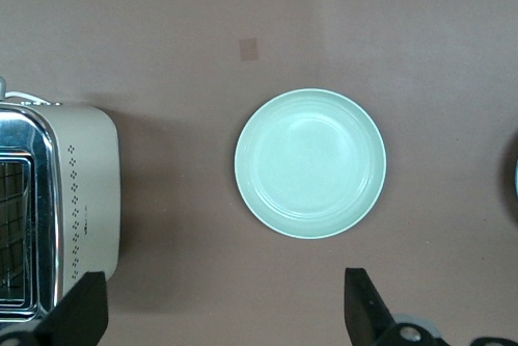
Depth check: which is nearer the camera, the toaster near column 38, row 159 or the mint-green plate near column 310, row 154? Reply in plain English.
In the depth comparison of the toaster near column 38, row 159 and the mint-green plate near column 310, row 154, the closer one is the toaster.
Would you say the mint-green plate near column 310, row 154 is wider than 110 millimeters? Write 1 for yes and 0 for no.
1
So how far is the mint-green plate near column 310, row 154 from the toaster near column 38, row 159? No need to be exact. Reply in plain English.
The distance from the mint-green plate near column 310, row 154 to the toaster near column 38, row 159 is 33 centimeters.
